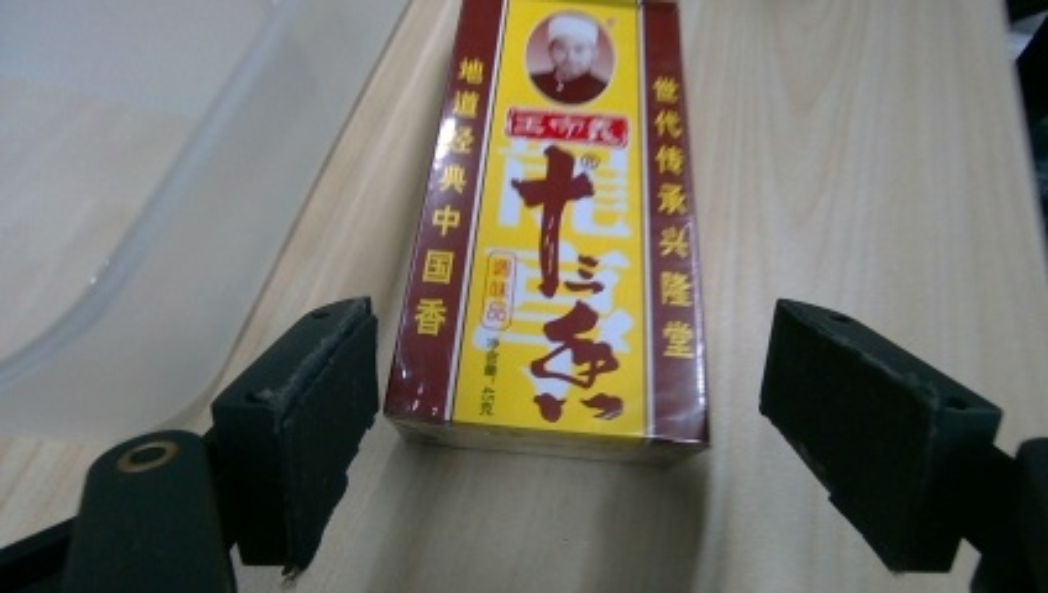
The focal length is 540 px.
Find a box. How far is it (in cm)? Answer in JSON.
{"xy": [547, 359], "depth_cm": 10.1}
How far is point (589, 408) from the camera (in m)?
0.10
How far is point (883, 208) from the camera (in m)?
0.15
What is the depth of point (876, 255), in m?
0.14
